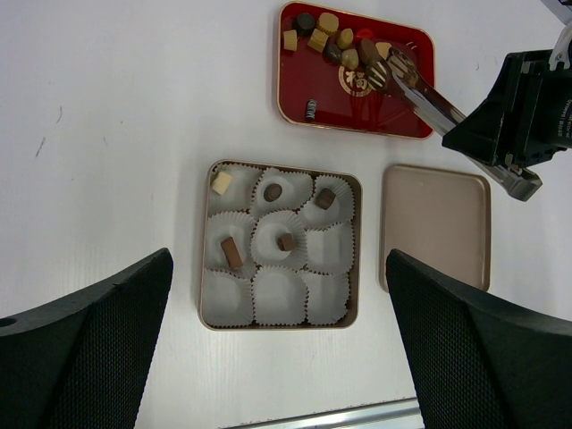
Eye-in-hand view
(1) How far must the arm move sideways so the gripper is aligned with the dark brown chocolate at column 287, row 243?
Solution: Right: 0.5 cm
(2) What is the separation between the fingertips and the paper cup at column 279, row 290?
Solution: Around 27.4 cm
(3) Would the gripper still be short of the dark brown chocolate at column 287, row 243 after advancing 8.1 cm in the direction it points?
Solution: Yes
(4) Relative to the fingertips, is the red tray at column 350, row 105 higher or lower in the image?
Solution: Higher
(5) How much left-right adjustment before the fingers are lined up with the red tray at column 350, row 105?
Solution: Right: 9.5 cm
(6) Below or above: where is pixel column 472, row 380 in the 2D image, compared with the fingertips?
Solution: Below
